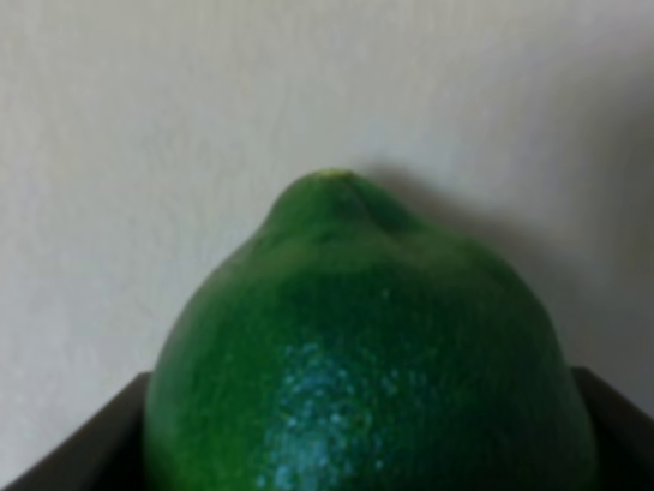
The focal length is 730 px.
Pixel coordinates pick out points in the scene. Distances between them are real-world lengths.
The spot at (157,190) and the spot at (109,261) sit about 1.4 cm from each other.
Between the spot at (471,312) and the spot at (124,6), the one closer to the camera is the spot at (471,312).
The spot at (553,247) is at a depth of 12.1 cm.
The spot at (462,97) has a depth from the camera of 11.7 cm.
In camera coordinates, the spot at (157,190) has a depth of 11.8 cm.
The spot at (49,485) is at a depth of 7.6 cm.
